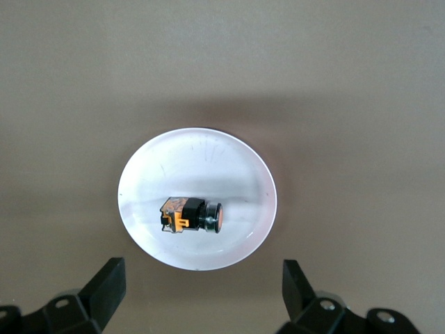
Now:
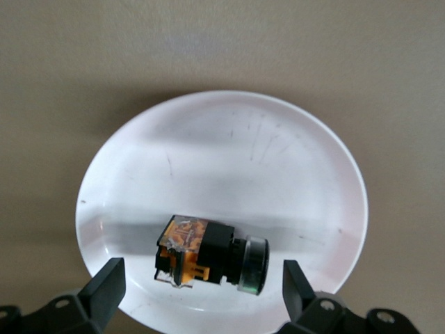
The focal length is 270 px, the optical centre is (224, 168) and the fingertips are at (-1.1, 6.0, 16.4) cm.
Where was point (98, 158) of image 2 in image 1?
[125, 172]
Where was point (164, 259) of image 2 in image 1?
[165, 219]
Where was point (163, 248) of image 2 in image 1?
[164, 212]
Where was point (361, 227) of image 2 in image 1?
[273, 191]
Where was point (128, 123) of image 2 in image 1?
[137, 151]
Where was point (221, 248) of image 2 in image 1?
[193, 209]
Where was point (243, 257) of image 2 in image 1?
[205, 213]
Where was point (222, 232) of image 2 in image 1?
[195, 202]
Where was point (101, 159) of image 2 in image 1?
[126, 172]
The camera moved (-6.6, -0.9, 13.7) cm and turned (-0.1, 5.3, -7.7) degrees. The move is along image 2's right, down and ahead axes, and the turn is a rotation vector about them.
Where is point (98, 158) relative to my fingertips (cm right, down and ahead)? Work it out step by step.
Match in image 1: (125, 172)
Lens distortion: small
Without the rotation = (125, 172) rotated by (0.1, -5.3, 7.7) degrees = (96, 156)
Disparity in x = 96 - 98 = -2 px, too small to triangulate
Depth ≈ 15.1 cm
Right of the camera = (x - centre x) × depth / focal length = (98 - 224) × 15.1 / 270 = -7.0 cm
Down from the camera = (y - centre y) × depth / focal length = (158 - 168) × 15.1 / 270 = -0.6 cm
From the fingertips = (right, down, depth) - fingertips = (-7.0, -0.6, 15.1) - (-1.1, 6.0, 16.4) = (-5.9, -6.6, -1.3) cm
Between the fingers? no
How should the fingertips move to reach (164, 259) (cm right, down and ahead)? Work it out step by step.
Match in image 1: (165, 219)
Lens distortion: small
Without the rotation = (165, 219) rotated by (0.1, -5.3, 7.7) degrees = (132, 210)
Disparity in y = 210 - 259 = -49 px
Pixels from centre = 210 - 168 = 42 px
Depth = (focal length × move down - pixels from centre × move ahead) / disparity = (270 × (-0.9) - 42 × 13.7) / (-49) = (-243 - 575.4) / (-49) = -818.4 / (-49) = 16.7 cm
Right of the camera = (x - centre x) × depth / focal length = (164 - 224) × 16.7 / 270 = -3.7 cm
Down from the camera = (y - centre y) × depth / focal length = (259 - 168) × 16.7 / 270 = 5.6 cm
From the fingertips = (right, down, depth) - fingertips = (-3.7, 5.6, 16.7) - (-1.1, 6.0, 16.4) = (-2.6, -0.4, 0.3) cm
Between the fingers? maybe
